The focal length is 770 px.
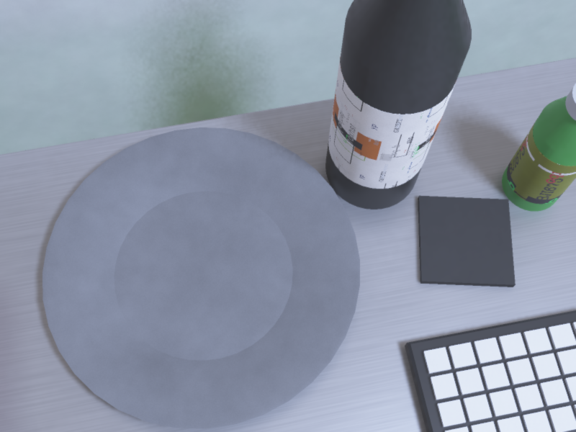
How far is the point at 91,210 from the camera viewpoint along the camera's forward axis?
1.970 ft

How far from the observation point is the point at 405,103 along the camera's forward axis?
46.9 cm

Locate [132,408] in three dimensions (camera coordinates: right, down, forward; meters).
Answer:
(-0.108, 0.134, 0.539)

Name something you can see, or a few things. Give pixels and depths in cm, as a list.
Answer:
- tile [465,241]: 60.4 cm
- plate [201,278]: 59.1 cm

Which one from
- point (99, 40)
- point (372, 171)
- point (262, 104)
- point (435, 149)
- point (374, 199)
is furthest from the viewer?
point (262, 104)

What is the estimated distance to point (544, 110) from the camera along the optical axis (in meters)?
0.545

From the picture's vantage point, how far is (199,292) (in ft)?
1.924

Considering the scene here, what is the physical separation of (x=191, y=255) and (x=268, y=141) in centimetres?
11.1

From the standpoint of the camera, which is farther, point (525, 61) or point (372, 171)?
point (525, 61)

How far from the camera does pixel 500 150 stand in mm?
643

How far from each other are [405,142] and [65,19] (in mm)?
320

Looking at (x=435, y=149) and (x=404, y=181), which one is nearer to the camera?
(x=404, y=181)

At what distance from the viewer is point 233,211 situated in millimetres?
613

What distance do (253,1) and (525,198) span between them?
11.35 inches

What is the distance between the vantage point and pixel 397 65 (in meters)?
0.442

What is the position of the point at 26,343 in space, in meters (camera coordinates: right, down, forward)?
(-0.194, 0.095, 0.573)

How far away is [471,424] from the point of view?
1.780 feet

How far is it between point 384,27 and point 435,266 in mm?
227
